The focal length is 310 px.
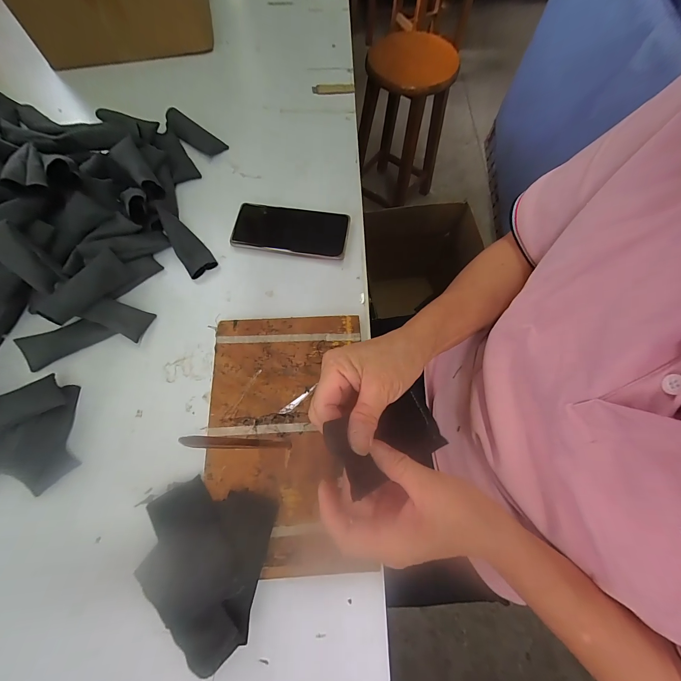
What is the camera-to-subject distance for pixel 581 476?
22.0 centimetres

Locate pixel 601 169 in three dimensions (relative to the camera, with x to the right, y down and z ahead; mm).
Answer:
(188, -123, 223)

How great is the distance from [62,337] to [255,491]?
0.305 meters

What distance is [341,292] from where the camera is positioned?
425 mm

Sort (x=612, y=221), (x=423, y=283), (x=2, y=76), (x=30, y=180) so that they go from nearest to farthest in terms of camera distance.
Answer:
(x=612, y=221)
(x=30, y=180)
(x=2, y=76)
(x=423, y=283)

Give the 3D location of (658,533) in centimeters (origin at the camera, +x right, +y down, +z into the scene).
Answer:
(18.3, 11.1, 18.1)

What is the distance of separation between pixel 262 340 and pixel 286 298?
0.071m

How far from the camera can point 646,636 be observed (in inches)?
8.05

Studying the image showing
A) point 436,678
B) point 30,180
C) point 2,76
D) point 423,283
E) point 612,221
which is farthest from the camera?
point 423,283

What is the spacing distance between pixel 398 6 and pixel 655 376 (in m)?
2.051

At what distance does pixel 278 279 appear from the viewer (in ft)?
1.420

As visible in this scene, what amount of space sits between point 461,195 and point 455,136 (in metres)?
0.316

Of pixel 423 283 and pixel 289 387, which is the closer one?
pixel 289 387

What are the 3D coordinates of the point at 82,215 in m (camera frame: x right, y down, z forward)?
(-0.316, -0.154, 0.379)

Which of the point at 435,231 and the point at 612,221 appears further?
the point at 435,231

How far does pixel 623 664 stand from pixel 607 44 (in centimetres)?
156.7

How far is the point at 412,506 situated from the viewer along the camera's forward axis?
21.2cm

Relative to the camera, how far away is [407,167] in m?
1.312

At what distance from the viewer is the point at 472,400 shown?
0.318m

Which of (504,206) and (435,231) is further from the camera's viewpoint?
(504,206)

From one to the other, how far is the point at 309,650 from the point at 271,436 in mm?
195

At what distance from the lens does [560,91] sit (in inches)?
43.86

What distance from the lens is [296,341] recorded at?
15.10 inches
